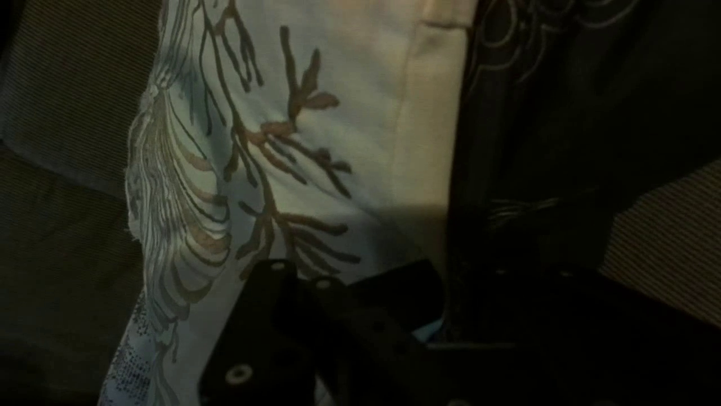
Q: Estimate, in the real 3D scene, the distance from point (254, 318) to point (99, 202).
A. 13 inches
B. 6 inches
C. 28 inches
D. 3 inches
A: C. 28 inches
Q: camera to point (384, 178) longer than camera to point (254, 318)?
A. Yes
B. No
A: A. Yes
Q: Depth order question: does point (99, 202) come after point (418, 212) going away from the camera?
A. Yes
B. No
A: A. Yes
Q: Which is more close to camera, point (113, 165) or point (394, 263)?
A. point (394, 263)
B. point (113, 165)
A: A. point (394, 263)
